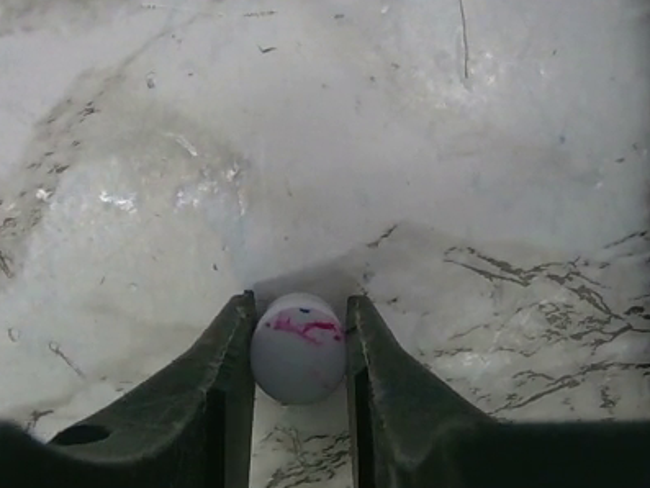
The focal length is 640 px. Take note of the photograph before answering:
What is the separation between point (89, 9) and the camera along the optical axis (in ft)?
0.473

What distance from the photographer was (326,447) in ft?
0.523

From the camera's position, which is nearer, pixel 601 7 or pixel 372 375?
pixel 372 375

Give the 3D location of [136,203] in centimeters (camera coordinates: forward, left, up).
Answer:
(15.1, 4.4, 0.9)

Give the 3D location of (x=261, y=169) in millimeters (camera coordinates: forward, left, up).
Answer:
(149, 15, 17)

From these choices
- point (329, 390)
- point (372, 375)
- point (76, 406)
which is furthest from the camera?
point (76, 406)

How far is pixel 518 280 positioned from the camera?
15.1cm

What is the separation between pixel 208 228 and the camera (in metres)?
0.151

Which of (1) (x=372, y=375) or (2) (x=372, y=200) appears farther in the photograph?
(2) (x=372, y=200)

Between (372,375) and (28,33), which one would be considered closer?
(372,375)

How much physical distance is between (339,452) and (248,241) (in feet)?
0.187

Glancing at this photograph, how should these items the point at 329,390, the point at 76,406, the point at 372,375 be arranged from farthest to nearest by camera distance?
the point at 76,406
the point at 329,390
the point at 372,375

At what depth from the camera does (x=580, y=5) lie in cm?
14.1

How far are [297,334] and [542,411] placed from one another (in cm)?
6.7

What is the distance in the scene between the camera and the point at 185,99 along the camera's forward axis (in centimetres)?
14.7

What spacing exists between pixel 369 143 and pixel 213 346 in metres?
0.061

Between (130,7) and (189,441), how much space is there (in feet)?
0.349

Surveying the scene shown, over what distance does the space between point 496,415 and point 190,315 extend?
0.256 feet

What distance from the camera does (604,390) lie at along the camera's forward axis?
0.155m

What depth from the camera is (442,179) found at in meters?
0.148

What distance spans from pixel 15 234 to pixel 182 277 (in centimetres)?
4.1

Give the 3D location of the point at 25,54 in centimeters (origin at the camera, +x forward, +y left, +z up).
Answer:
(14.6, 6.9, 4.3)

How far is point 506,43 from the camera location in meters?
0.142
